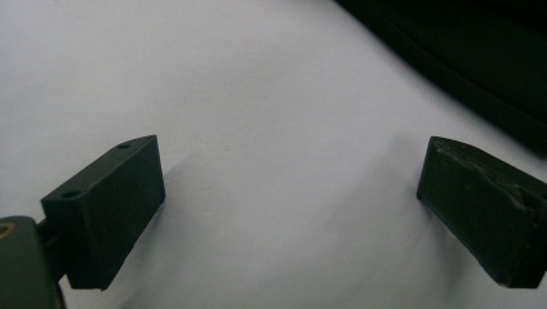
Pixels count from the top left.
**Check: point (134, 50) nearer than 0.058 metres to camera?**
No.

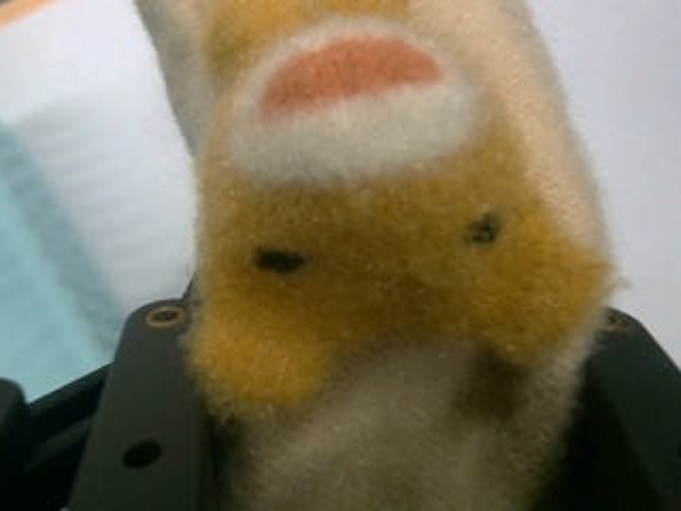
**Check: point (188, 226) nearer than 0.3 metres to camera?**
Yes.

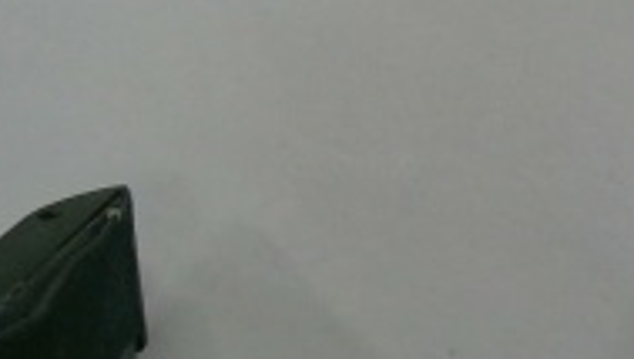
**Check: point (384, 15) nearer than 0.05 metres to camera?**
No.

